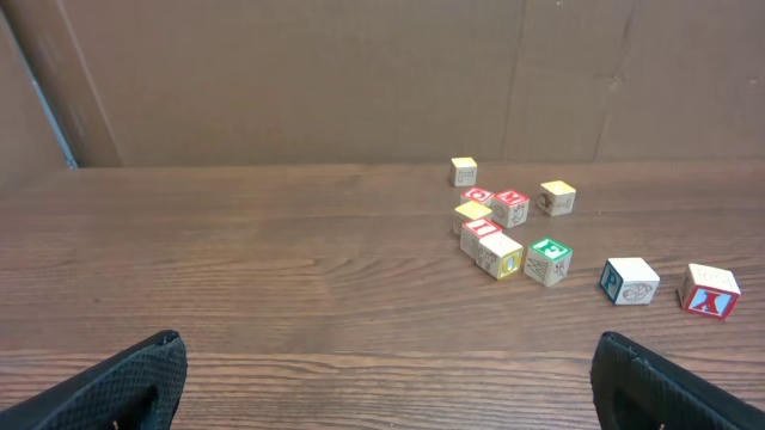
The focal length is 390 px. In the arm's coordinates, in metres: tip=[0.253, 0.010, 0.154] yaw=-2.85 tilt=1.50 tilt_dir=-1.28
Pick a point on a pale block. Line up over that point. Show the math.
Pale block: pixel (628, 276)
Spot straight below the gripper: below the image
Offset right in the image: about 0.205 m
Offset up in the image: about 0.188 m
Image right, in the arm's axes = (cos(yaw), sin(yaw)) = (cos(-2.85), sin(-2.85)) = (-0.958, -0.287)
Image up, in the arm's axes = (-sin(yaw), cos(yaw)) = (0.287, -0.958)
Move = offset right * image right + offset up * image up = 0.205 * (-0.958, -0.287) + 0.188 * (0.287, -0.958) = (-0.142, -0.239) m
New position = tip + move = (0.253, 0.010) + (-0.142, -0.239) = (0.111, -0.229) m
Length of the move = sqrt((-0.142)^2 + (-0.239)^2) = 0.278 m
Already lined up (within 0.02 m)? 0.278 >= 0.02, so no
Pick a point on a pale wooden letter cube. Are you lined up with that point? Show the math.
Pale wooden letter cube: pixel (556, 192)
Spot straight below the gripper: below the image
Offset right in the image: about 0.202 m
Offset up in the image: about 0.340 m
Image right, in the arm's axes = (cos(yaw), sin(yaw)) = (cos(-2.85), sin(-2.85)) = (-0.958, -0.287)
Image up, in the arm's axes = (-sin(yaw), cos(yaw)) = (0.287, -0.958)
Move = offset right * image right + offset up * image up = 0.202 * (-0.958, -0.287) + 0.340 * (0.287, -0.958) = (-0.096, -0.384) m
New position = tip + move = (0.253, 0.010) + (-0.096, -0.384) = (0.157, -0.374) m
Length of the move = sqrt((-0.096)^2 + (-0.384)^2) = 0.396 m
Lined up (within 0.02 m)? 0.396 >= 0.02, so no
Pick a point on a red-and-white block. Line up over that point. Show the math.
Red-and-white block: pixel (508, 202)
Spot straight below the gripper: below the image
Offset right in the image: about 0.139 m
Offset up in the image: about 0.318 m
Image right, in the arm's axes = (cos(yaw), sin(yaw)) = (cos(-2.85), sin(-2.85)) = (-0.958, -0.287)
Image up, in the arm's axes = (-sin(yaw), cos(yaw)) = (0.287, -0.958)
Move = offset right * image right + offset up * image up = 0.139 * (-0.958, -0.287) + 0.318 * (0.287, -0.958) = (-0.042, -0.345) m
New position = tip + move = (0.253, 0.010) + (-0.042, -0.345) = (0.211, -0.335) m
Length of the move = sqrt((-0.042)^2 + (-0.345)^2) = 0.348 m
Already lined up (within 0.02 m)? 0.348 >= 0.02, so no
